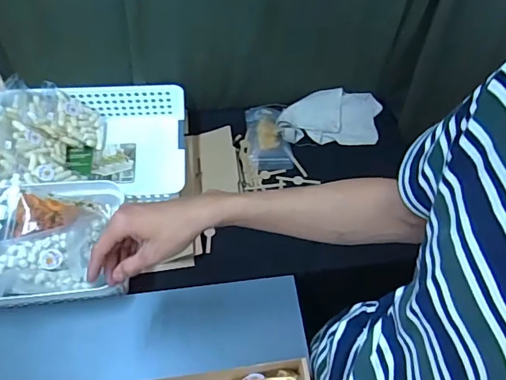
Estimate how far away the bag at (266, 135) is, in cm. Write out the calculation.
Edges: (270, 106), (270, 171)
True size ~ 13.3 cm
Apparent size = 171 - 106 = 65 px
Focal length ~ 460 px
Depth = focal length * true size / apparent size = 460 * 13.3 / 65 = 94.1 cm
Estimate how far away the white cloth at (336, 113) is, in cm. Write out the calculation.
Edges: (277, 119), (374, 122)
True size ~ 20.7 cm
Apparent size = sqrt((374 - 277)**2 + (122 - 119)**2) = 97 px
Depth = focal length * true size / apparent size = 460 * 20.7 / 97 = 98.2 cm
